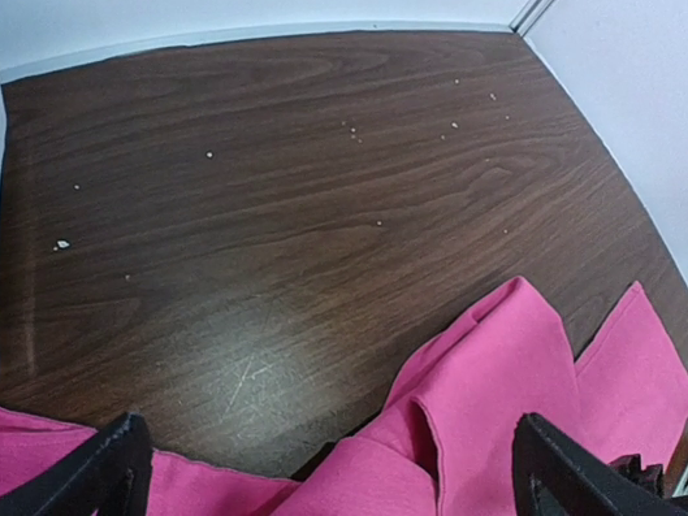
Which way is the pink-red cloth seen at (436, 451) from the hand, and how far along each of the hand's axes?
=> Right 70 millimetres, down 159 millimetres and forward 106 millimetres
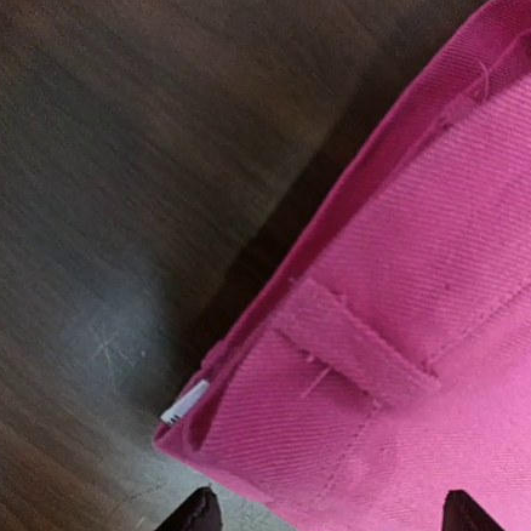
Which way is the pink-red cloth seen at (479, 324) from the hand, and how far along each of the hand's axes?
=> Right 33 millimetres, up 46 millimetres and forward 15 millimetres
